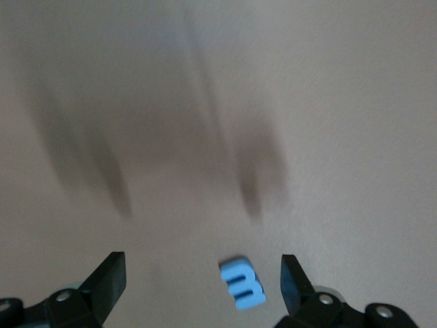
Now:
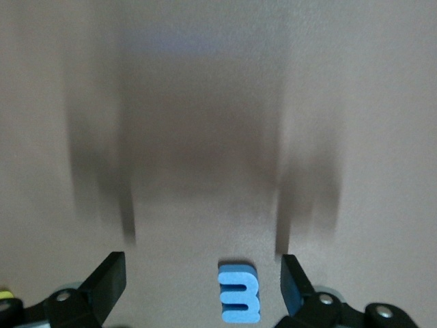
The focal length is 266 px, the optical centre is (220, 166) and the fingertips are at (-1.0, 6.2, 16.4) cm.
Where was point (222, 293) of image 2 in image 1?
[229, 287]
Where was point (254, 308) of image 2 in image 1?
[258, 291]
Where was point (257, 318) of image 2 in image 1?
[263, 298]
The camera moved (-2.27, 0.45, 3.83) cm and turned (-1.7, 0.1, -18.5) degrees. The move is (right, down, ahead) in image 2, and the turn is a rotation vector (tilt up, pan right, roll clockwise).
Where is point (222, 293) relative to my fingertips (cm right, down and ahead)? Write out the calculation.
Same point in image 1: (229, 287)
Lens distortion: small
Corrected for the turn = (229, 287) rotated by (1.7, -0.1, 18.5) degrees = (191, 274)
Parallax in x = 191 − 222 = -31 px
Pixels from centre = 191 − 220 = -29 px
Depth = (focal length × move right − pixels from centre × move ahead) ÷ parallax = (266 × (-2.27) − (-29) × 3.83) ÷ (-31) = (-603.82 − (-111.07)) ÷ (-31) = -492.75 ÷ (-31) = 15.9 cm
Right of the camera = (x − centre x) × depth ÷ focal length = (222 − 220) × 15.9 ÷ 266 = 0.1 cm
Down from the camera = (y − centre y) × depth ÷ focal length = (293 − 166) × 15.9 ÷ 266 = 7.6 cm
From the fingertips = (right, down, depth) − fingertips = (0.1, 7.6, 15.9) − (-1.0, 6.2, 16.4) = (1.1, 1.4, -0.5) cm
Between the fingers? maybe
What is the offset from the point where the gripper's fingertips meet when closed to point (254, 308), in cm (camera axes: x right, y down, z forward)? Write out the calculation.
Same point in image 1: (258, 291)
Lens distortion: small
Corrected for the turn = (258, 291) rotated by (1.7, -0.1, 18.5) degrees = (217, 287)
Parallax in x = 217 − 254 = -37 px
Pixels from centre = 217 − 220 = -3 px
Depth = (focal length × move right − pixels from centre × move ahead) ÷ parallax = (266 × (-2.27) − (-3) × 3.83) ÷ (-37) = (-603.82 − (-11.49)) ÷ (-37) = -592.33 ÷ (-37) = 16.0 cm
Right of the camera = (x − centre x) × depth ÷ focal length = (254 − 220) × 16.0 ÷ 266 = 2.0 cm
Down from the camera = (y − centre y) × depth ÷ focal length = (308 − 166) × 16.0 ÷ 266 = 8.5 cm
From the fingertips = (right, down, depth) − fingertips = (2.0, 8.5, 16.0) − (-1.0, 6.2, 16.4) = (3.0, 2.3, -0.4) cm
Between the fingers? no
